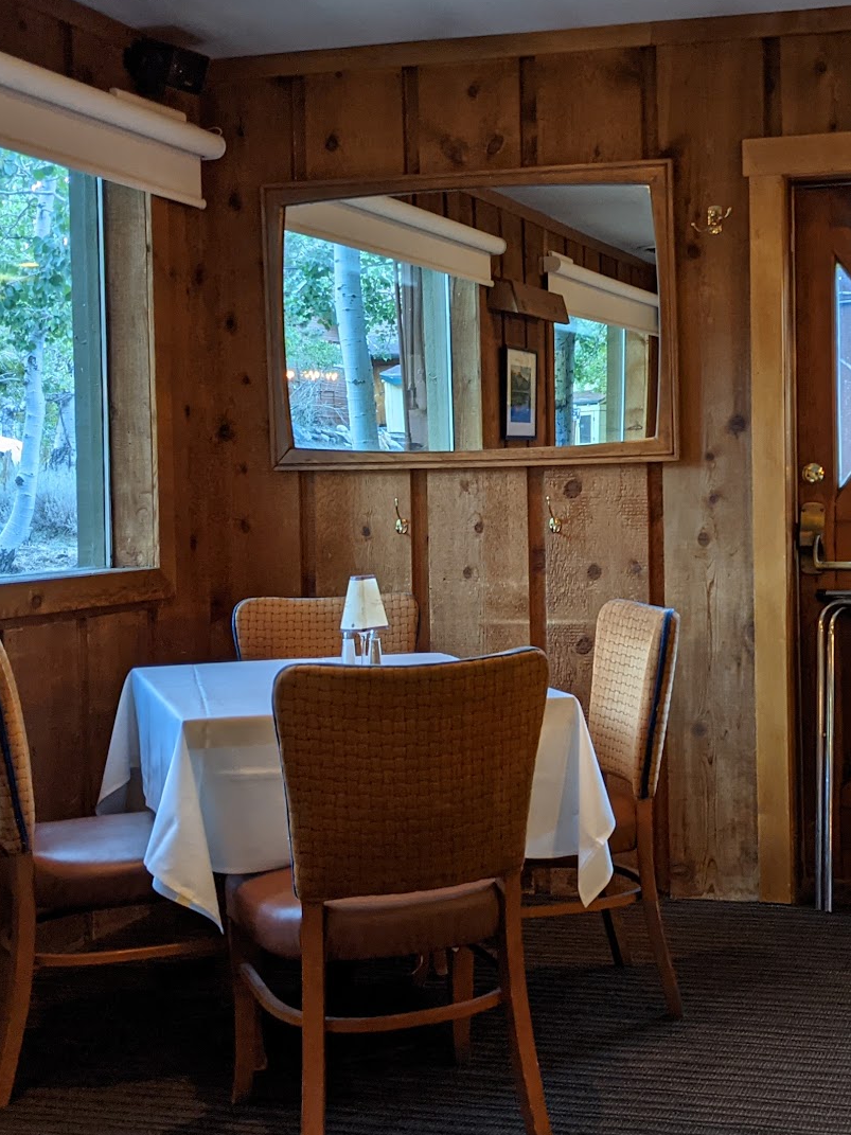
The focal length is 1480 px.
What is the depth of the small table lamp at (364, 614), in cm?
353.1
